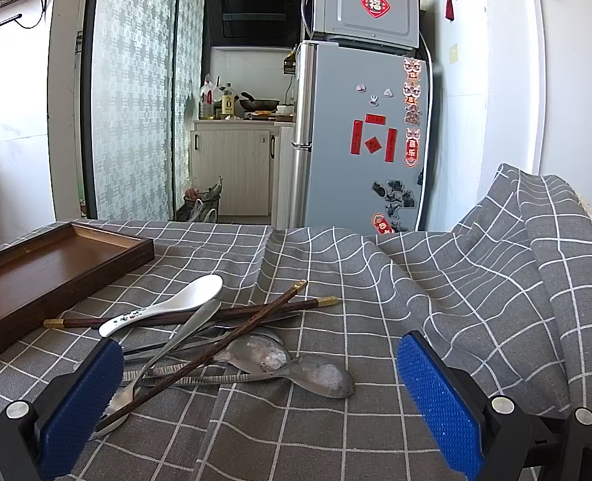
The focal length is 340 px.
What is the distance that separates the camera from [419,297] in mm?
288

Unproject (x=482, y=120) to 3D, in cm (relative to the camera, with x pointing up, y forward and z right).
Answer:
(28.6, 69.8, 46.0)

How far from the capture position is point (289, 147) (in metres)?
1.269

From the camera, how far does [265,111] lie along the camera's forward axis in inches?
83.85

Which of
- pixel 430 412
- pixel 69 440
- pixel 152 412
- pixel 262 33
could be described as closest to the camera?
pixel 69 440

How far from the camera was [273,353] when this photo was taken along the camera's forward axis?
0.254 metres

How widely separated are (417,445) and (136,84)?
150.9cm

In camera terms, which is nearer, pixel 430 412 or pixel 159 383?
pixel 430 412

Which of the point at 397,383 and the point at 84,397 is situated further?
the point at 397,383

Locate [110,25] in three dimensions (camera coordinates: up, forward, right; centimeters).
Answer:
(77.9, 89.4, -64.1)

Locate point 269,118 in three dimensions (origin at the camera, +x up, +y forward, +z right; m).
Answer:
(0.803, 2.134, -0.166)

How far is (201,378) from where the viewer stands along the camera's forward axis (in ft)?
0.734

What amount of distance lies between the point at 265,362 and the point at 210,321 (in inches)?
2.88

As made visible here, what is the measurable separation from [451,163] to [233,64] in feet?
6.933

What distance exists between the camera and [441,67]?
0.876 m

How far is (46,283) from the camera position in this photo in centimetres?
30.2

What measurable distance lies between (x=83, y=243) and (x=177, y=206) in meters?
1.630

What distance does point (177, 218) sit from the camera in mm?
1955

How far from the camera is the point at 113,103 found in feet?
3.415

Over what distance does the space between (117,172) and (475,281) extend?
1.249m

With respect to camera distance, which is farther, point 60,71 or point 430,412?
point 60,71

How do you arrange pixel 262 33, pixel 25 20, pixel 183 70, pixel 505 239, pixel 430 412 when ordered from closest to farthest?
1. pixel 430 412
2. pixel 505 239
3. pixel 25 20
4. pixel 183 70
5. pixel 262 33
